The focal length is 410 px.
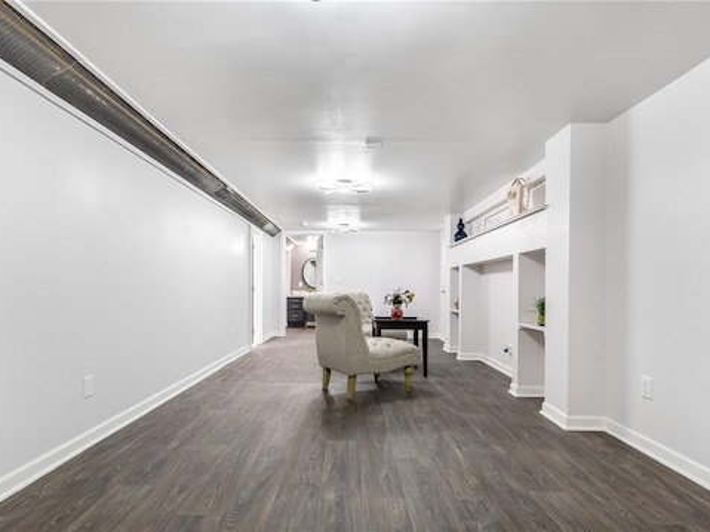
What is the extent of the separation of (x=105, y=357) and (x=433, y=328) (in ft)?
22.8

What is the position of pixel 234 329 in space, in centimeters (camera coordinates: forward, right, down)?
(577, -172, 91)

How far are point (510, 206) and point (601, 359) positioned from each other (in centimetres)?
189

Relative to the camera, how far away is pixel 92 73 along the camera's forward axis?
7.47 ft

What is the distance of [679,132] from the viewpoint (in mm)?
2437

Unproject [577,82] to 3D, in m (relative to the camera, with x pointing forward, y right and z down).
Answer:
(2.45, 1.31, -1.09)

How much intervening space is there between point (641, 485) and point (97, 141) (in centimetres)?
379

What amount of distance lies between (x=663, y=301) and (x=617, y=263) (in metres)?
0.47

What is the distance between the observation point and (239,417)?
10.5ft

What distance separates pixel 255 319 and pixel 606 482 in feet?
19.8

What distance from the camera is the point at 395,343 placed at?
14.2ft

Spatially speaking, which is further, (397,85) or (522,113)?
(522,113)

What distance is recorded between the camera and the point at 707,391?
221 cm

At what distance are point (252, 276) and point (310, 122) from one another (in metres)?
4.29

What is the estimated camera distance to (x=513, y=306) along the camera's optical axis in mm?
4880

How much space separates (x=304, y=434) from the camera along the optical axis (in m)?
2.85

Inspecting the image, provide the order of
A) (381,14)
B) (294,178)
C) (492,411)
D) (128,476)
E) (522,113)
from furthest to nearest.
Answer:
(294,178), (492,411), (522,113), (128,476), (381,14)

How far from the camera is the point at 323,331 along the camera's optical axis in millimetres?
4005

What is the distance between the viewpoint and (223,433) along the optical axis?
112 inches

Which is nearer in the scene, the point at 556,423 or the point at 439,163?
the point at 556,423

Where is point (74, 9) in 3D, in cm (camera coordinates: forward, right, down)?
(175, -122, -112)

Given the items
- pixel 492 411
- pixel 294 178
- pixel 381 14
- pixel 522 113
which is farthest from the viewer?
pixel 294 178

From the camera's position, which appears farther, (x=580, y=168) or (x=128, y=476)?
(x=580, y=168)
